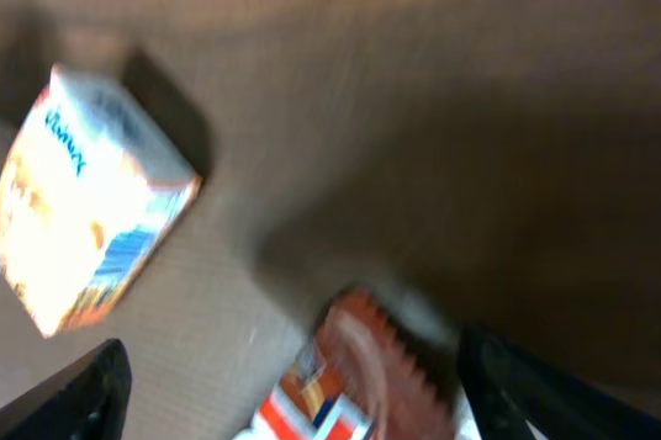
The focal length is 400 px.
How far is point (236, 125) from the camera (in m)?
0.113
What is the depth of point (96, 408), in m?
0.078
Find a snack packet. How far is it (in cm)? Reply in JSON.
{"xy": [98, 189], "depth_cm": 10.7}
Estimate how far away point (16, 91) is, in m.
0.162
